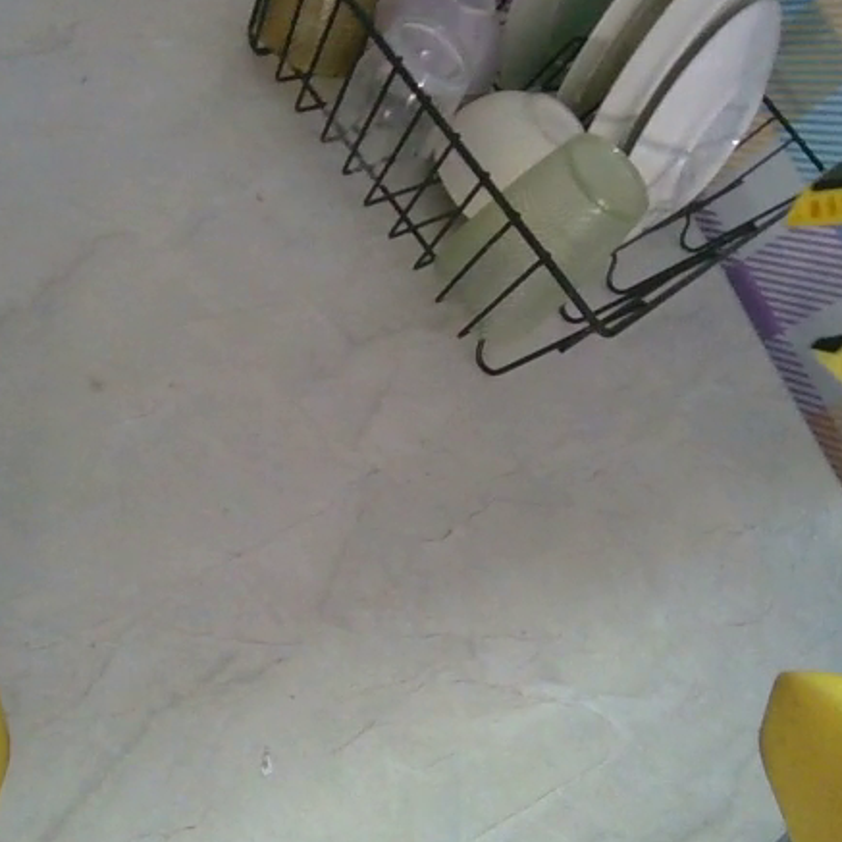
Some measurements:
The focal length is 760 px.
[request] Looking at the gripper, is the rack at (540, 291) off to its left or its right? Tell me briefly.
[reply] Relative to the end effector, the rack at (540, 291) falls on the right.
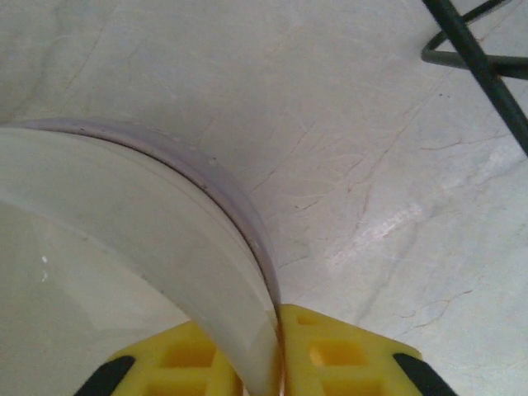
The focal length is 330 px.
[request] Looking at the gripper, is the bowl at (108, 231) off to its left or its right? Tell me briefly.
[reply] Relative to the end effector, the bowl at (108, 231) falls on the left.
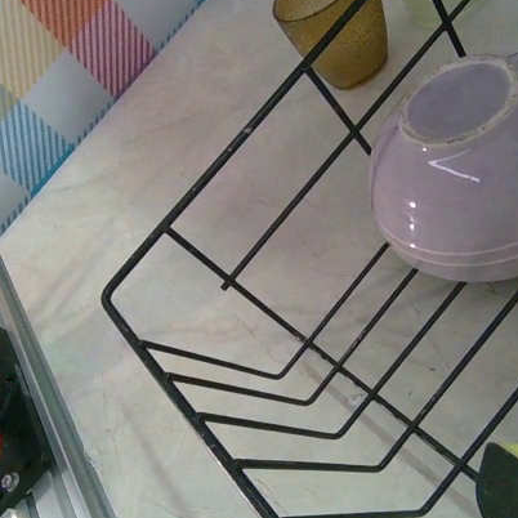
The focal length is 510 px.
[request] Looking at the gripper, is the lilac bowl at (498, 164) off to its left or its right? Tell me briefly.
[reply] Relative to the end effector, the lilac bowl at (498, 164) falls on the right.
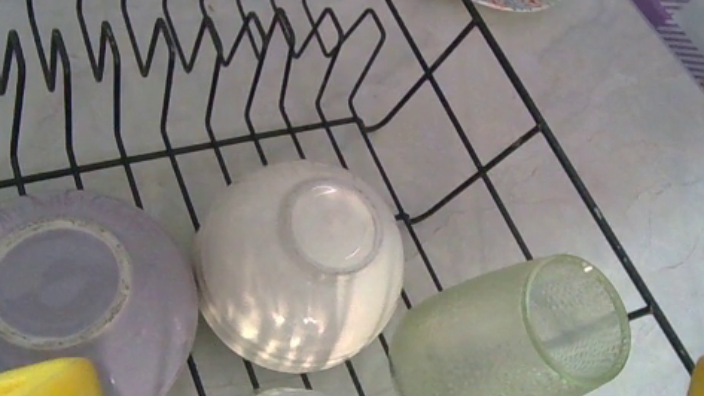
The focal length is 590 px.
[request] Looking at the gripper, is the lilac dish at (57, 292) off to its left or its right? Tell me briefly.
[reply] Relative to the end effector, the lilac dish at (57, 292) falls on the left.
